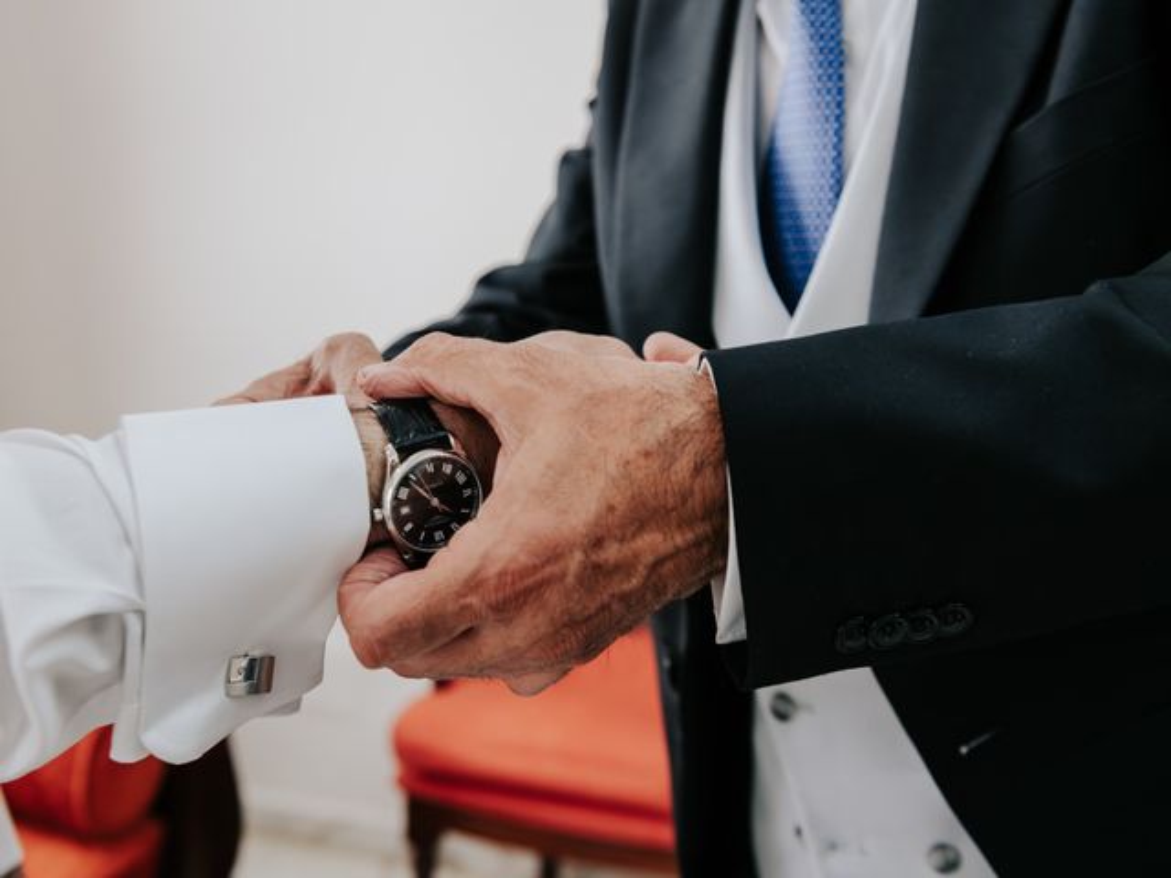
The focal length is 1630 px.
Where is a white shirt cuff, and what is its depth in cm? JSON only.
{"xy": [238, 558], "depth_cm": 55.2}
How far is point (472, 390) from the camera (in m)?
0.566
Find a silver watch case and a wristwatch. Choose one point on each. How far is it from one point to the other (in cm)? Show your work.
Silver watch case: at (397, 480), depth ≈ 57.7 cm
Wristwatch: at (423, 480), depth ≈ 57.6 cm
Gap in the image plane ≈ 0.9 cm
Depth gap = 57.7 - 57.6 = 0.1 cm
Total distance = sqrt(gap in the image plane^2 + depth gap^2) = sqrt(0.9^2 + 0.1^2) = 0.9 cm
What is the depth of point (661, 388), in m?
0.545
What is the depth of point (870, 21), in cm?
71.2
